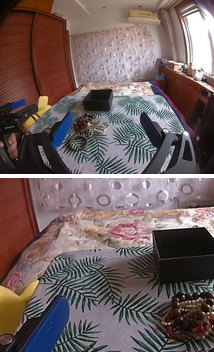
camera-to-spot at pixel (102, 188) minus camera-to-bed at (92, 344)? Use a full sentence. Answer: Along the optical axis, the spot at pixel (102, 188) is offset behind the bed at (92, 344) by 183.0 cm.
how far behind the spot at pixel (65, 307), depth-wise, is the spot at pixel (113, 180)? Use a full sentence. Answer: Depth-wise, the spot at pixel (113, 180) exceeds the spot at pixel (65, 307) by 194.7 cm.
Would the spot at pixel (90, 248) be farther from the viewpoint than the spot at pixel (28, 312)? Reply YES or NO. Answer: YES
farther from camera: the spot at pixel (75, 255) than the spot at pixel (107, 289)? Reply YES or NO. Answer: YES
